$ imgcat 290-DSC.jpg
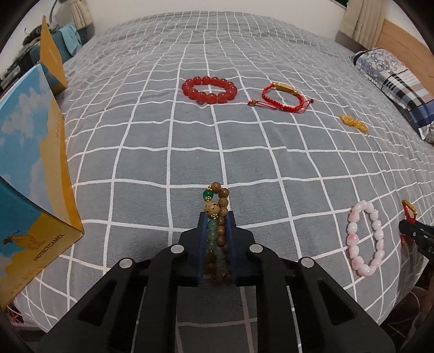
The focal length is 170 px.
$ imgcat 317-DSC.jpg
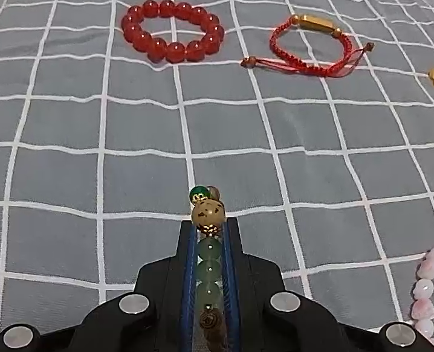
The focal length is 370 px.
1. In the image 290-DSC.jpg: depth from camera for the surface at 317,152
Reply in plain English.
0.160m, roughly.
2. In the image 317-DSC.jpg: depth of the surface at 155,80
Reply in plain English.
Around 0.229m.
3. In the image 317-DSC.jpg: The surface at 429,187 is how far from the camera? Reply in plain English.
0.212m or so.
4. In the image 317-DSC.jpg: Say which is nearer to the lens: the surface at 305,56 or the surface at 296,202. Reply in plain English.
The surface at 296,202 is nearer.
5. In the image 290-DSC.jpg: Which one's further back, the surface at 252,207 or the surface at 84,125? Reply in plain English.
The surface at 84,125 is more distant.
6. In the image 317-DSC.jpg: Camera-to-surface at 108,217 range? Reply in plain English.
The depth is 0.179m.
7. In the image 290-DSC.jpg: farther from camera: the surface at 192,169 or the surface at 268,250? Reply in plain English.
My answer is the surface at 192,169.
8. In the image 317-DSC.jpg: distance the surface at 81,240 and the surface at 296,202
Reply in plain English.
Estimated: 0.112m.
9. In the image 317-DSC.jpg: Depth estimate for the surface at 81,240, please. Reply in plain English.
The surface at 81,240 sits about 0.170m away.
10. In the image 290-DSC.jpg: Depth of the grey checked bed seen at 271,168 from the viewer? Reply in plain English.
The depth is 0.147m.
